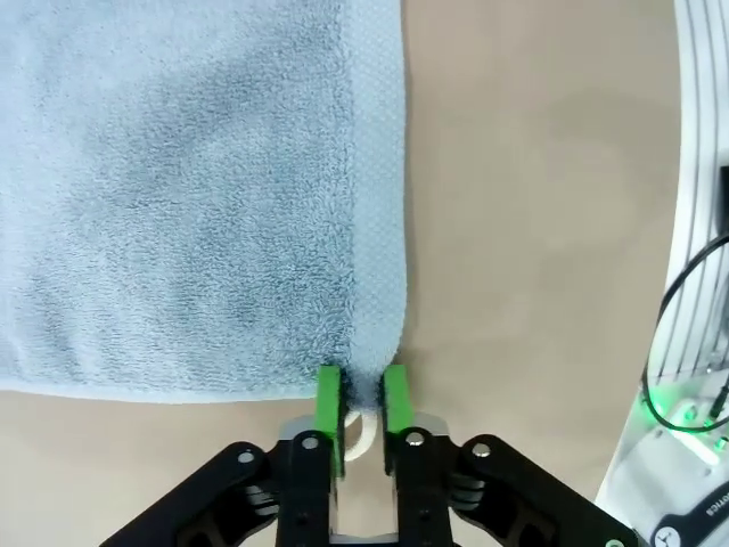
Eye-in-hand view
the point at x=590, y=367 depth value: 6.4 inches.
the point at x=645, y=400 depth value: 12.9 inches.
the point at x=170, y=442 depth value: 6.5 inches.
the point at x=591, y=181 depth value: 5.5 inches.
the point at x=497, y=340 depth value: 6.1 inches.
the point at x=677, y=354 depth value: 13.0 inches.
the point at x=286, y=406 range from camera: 6.2 inches.
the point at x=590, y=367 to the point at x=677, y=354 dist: 10.9 inches.
